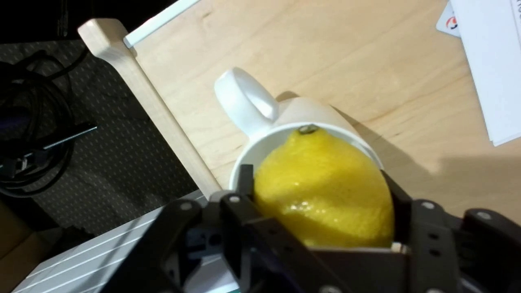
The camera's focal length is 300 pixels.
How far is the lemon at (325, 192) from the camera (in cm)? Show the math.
True size ≈ 6.6 cm
Endpoints: (271, 153), (391, 240)
Size in the image = sqrt((391 - 271)^2 + (240 - 153)^2) = 148 px
Distance = focal length * true size / size in the image = 300 * 6.6 / 148 = 13.4 cm
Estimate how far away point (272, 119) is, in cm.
18.5
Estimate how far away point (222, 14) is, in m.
0.240
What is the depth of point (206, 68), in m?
0.257
